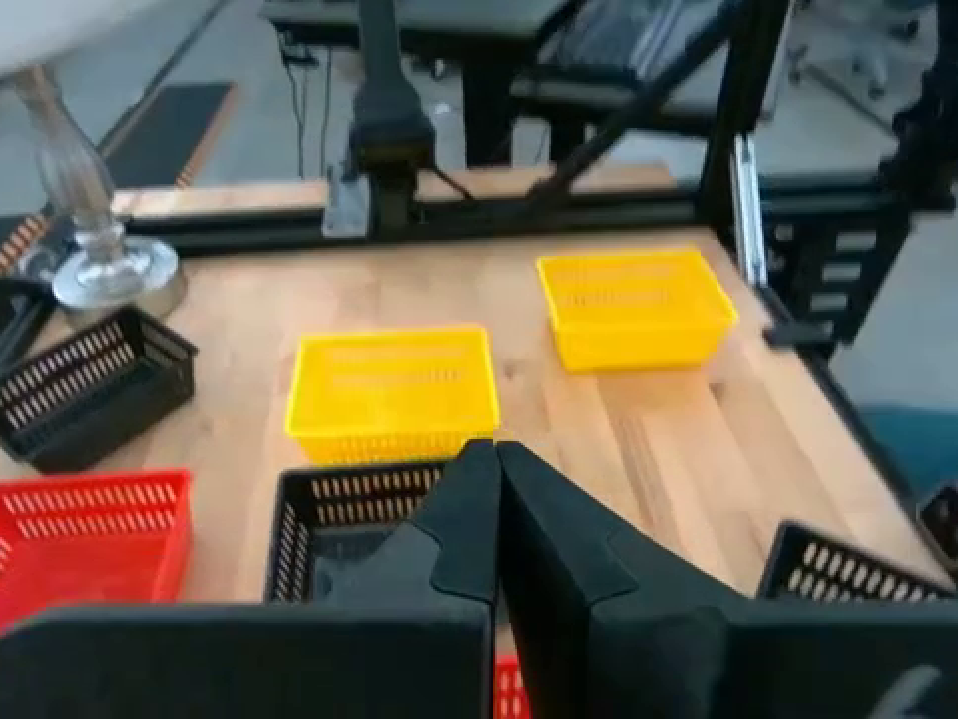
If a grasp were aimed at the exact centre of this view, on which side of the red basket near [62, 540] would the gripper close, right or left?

right

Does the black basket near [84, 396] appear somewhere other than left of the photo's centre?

no

